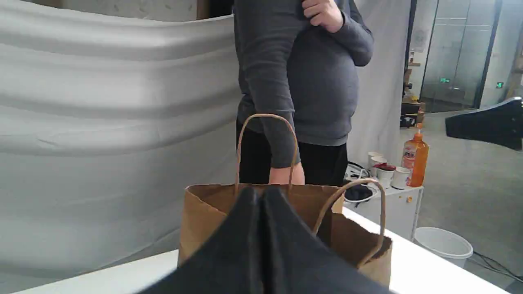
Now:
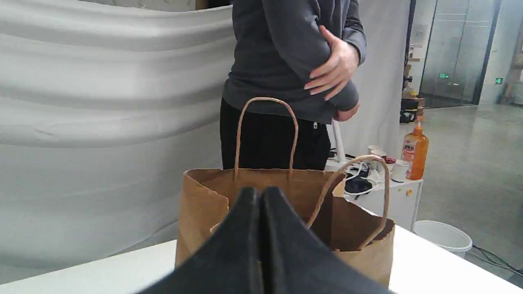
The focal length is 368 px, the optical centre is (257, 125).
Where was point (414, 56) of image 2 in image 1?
[415, 61]
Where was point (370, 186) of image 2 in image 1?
[370, 193]
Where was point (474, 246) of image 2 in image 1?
[475, 253]
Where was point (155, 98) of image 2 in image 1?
[157, 107]
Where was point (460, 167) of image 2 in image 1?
[461, 172]
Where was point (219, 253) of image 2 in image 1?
on the gripper
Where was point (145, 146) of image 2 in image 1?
[146, 154]
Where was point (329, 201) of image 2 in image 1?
[329, 217]
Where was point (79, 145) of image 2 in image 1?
[81, 153]
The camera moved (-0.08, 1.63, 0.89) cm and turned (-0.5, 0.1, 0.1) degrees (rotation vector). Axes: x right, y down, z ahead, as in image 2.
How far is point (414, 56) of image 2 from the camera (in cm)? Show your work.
In image 1: (415, 61)
Lens distortion: small
Corrected for the turn = (415, 61) rotated by (0.5, -0.1, -0.1) degrees = (414, 57)
Parallax in y = 57 - 56 = 1 px, too small to triangulate
Depth: about 499.8 cm
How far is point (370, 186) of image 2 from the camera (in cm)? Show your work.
In image 1: (370, 193)
Lens distortion: small
Corrected for the turn = (370, 193) rotated by (0.5, -0.1, -0.1) degrees = (369, 189)
Parallax in y = 189 - 186 = 3 px, too small to triangulate
Depth: about 159.6 cm
